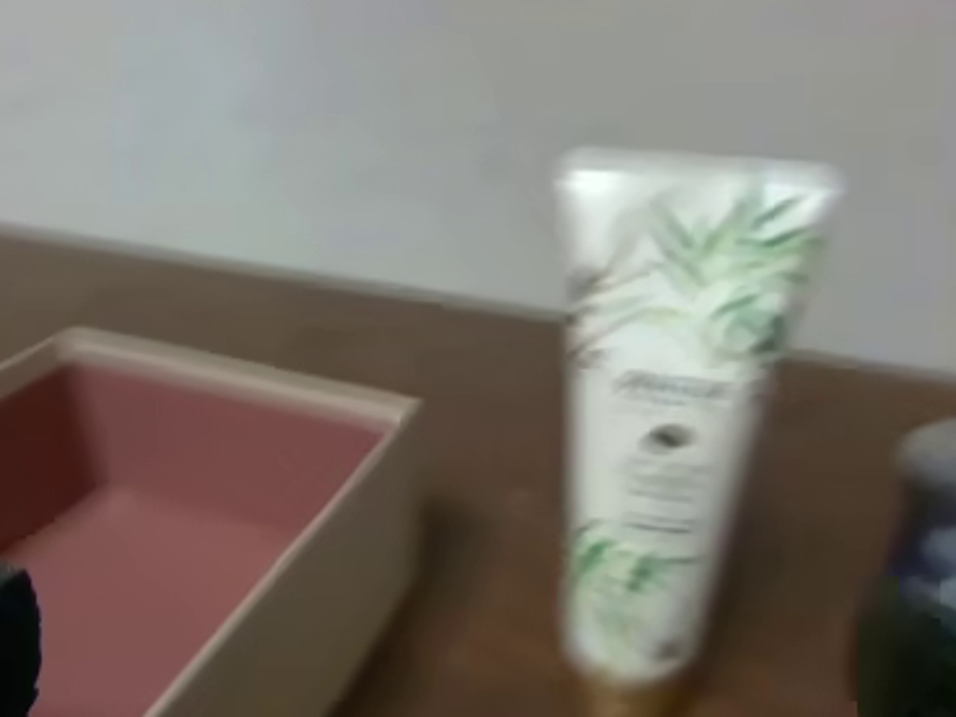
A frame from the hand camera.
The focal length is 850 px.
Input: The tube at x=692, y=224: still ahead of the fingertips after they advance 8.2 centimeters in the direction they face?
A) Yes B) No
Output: A
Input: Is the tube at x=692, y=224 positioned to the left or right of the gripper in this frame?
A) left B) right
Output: B
